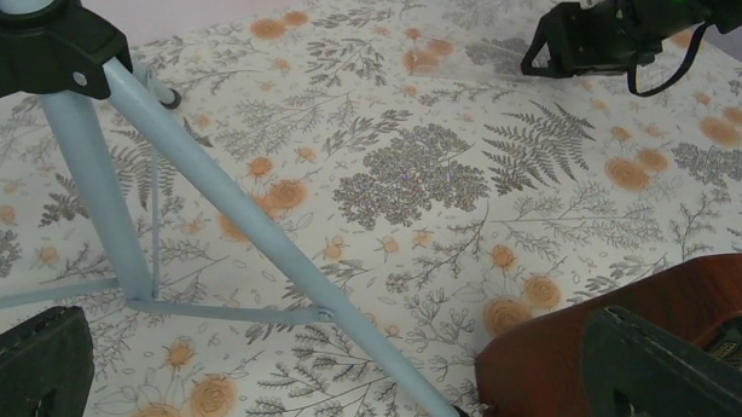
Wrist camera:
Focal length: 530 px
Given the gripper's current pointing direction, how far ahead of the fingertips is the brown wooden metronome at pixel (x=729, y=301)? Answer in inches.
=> 3.1 inches
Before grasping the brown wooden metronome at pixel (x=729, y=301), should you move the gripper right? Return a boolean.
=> true
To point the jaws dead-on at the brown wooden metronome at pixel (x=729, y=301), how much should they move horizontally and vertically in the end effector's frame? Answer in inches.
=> right 5.7 inches, down 2.4 inches
